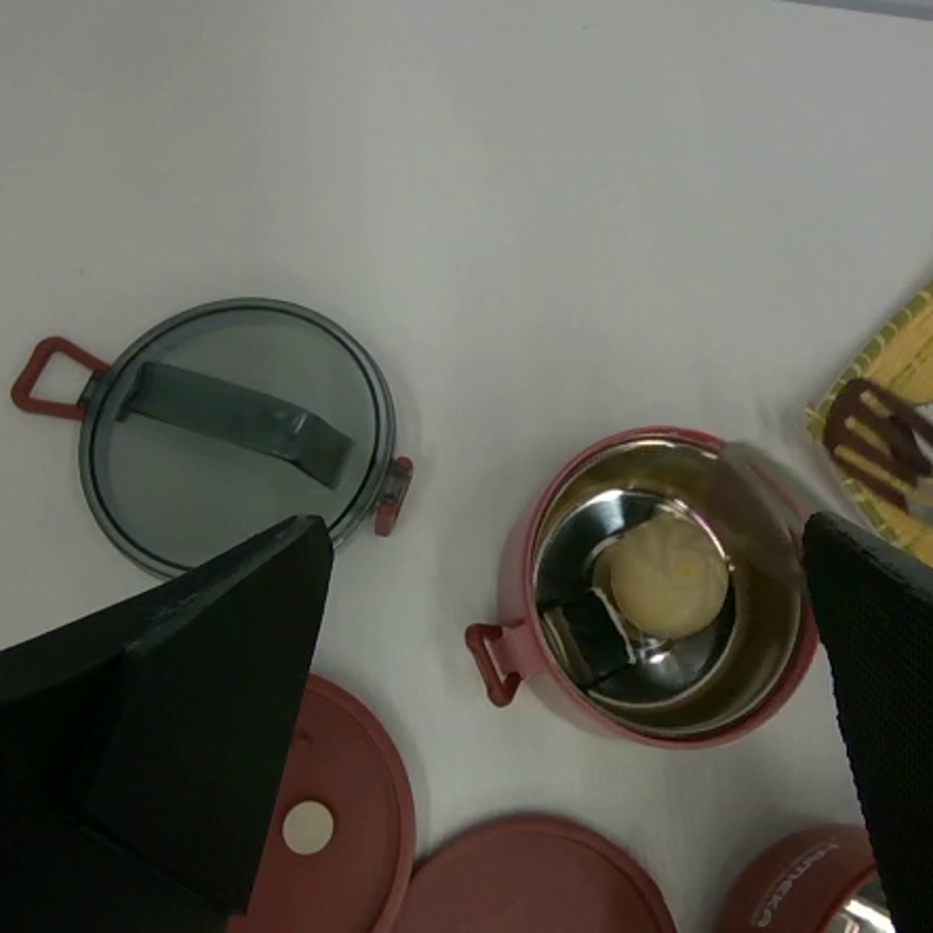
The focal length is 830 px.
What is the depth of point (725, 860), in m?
0.399
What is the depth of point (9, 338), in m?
0.394
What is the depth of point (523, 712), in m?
0.398
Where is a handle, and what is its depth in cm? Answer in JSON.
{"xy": [22, 394], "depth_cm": 38.6}
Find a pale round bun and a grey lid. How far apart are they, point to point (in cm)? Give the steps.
Pale round bun: at (666, 569), depth ≈ 39.3 cm
Grey lid: at (241, 418), depth ≈ 34.7 cm
Difference in the image plane ≈ 19.9 cm
Depth difference = 39.3 - 34.7 = 4.6 cm
Distance = sqrt(difference in the image plane^2 + depth difference^2) = sqrt(19.9^2 + 4.6^2) = 20.4 cm
